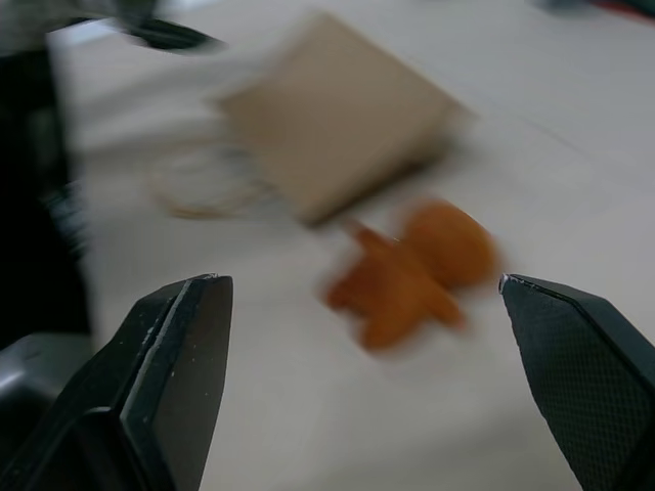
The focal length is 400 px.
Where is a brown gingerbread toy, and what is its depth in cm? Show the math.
Position in the image: (396, 286)
Opposite edges: (327, 299), (494, 247)
Apparent size = √((494 − 327)² + (299 − 247)²) = 175 px
Physical size ≈ 10.2 cm
Distance from the camera = focal length × physical size / apparent size = 400 × 10.2 / 175 = 23.3 cm
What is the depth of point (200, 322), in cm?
7.2
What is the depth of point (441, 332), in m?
0.23
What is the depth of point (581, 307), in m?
0.07
